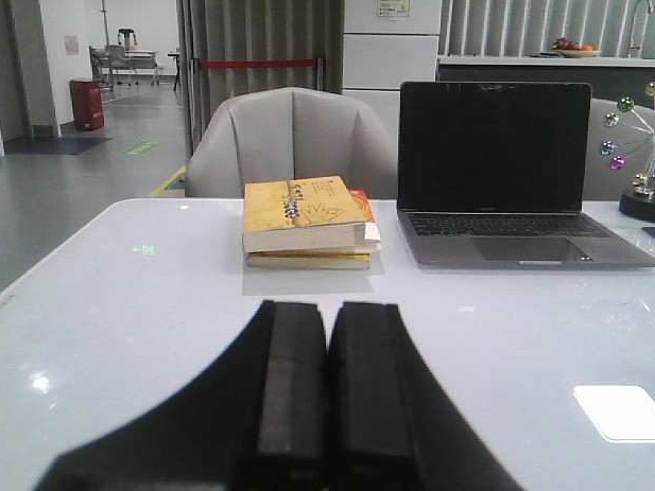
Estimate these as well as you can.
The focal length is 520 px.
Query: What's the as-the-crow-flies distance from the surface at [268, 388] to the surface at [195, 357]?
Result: 0.406 m.
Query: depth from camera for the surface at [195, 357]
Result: 0.471 m.
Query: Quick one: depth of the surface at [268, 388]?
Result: 0.087 m.
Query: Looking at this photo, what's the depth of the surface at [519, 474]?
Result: 0.350 m.
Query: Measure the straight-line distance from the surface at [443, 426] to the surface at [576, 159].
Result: 0.854 m.
